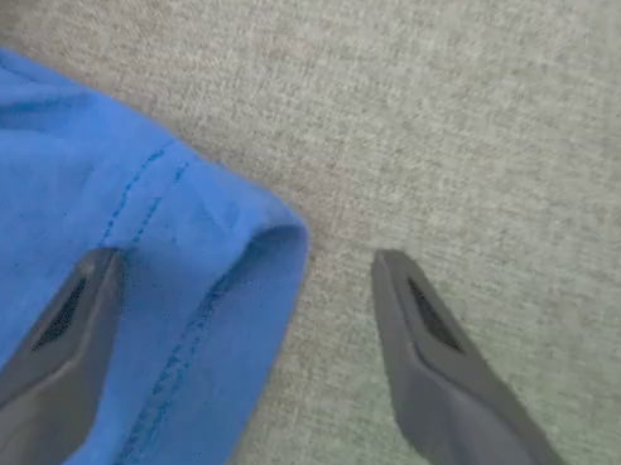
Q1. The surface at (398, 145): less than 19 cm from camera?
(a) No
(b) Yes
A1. (b) Yes

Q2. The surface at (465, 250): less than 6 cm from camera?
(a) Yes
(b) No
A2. (b) No

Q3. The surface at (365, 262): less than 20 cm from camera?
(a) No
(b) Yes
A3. (b) Yes

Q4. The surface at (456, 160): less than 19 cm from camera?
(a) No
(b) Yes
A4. (b) Yes

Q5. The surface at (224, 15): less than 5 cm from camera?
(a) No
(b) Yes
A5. (a) No

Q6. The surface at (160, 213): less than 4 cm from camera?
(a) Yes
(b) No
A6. (b) No

